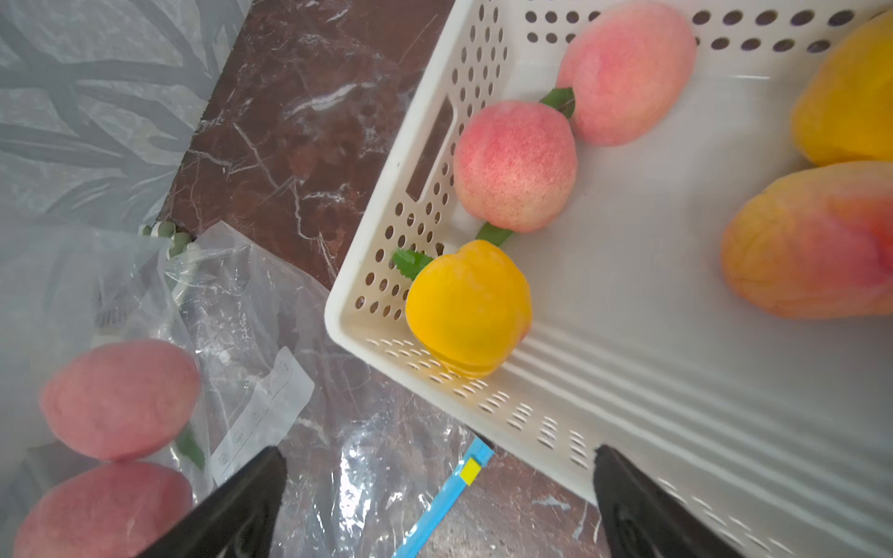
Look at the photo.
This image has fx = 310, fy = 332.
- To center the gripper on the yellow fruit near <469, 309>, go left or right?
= right
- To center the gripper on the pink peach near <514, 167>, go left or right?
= right
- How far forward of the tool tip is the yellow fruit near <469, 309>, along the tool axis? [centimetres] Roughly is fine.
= 8
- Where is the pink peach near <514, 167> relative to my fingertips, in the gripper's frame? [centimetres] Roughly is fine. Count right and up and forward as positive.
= (4, 6, 12)
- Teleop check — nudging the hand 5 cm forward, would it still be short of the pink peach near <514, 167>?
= Yes.
